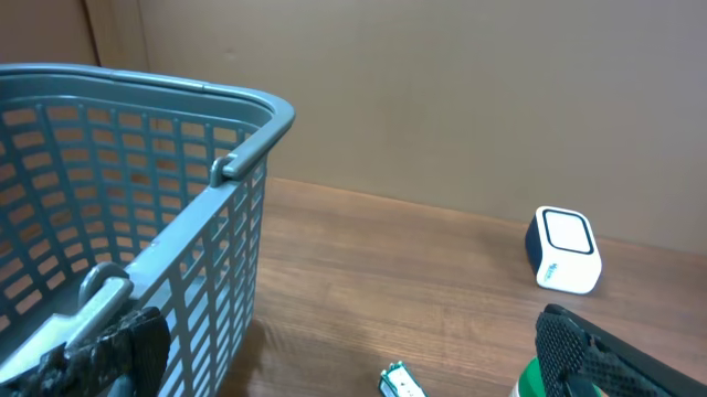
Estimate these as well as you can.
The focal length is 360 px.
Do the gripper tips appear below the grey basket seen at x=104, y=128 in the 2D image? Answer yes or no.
Yes.
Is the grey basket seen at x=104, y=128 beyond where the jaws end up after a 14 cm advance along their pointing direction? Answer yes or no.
Yes.
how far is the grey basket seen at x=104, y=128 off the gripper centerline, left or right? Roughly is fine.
Left 26 cm.
